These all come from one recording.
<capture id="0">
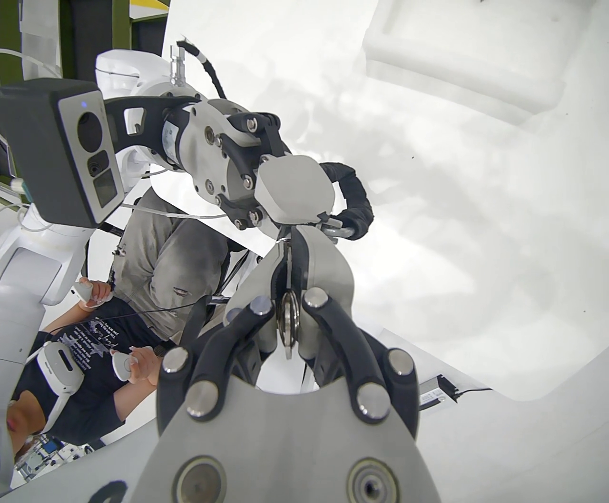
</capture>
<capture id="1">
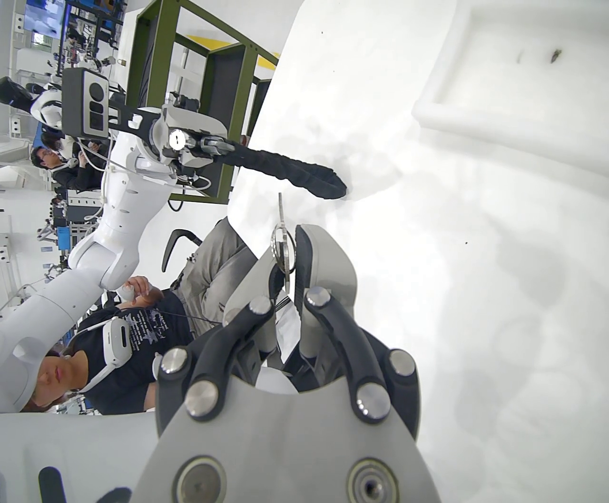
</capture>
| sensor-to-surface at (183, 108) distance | 25 centimeters |
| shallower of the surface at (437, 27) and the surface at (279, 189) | the surface at (437, 27) |
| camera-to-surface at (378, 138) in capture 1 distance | 37 centimeters |
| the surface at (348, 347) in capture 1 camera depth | 7 centimeters |
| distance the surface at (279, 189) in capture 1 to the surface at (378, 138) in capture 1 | 25 centimeters |
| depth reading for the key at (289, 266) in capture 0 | 11 centimeters |
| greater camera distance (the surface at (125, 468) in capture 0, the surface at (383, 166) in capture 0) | the surface at (383, 166) in capture 0 |
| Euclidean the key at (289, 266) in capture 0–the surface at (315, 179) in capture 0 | 7 centimeters |
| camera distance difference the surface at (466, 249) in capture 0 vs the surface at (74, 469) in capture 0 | 16 centimeters |
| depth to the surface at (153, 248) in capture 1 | 315 centimeters |
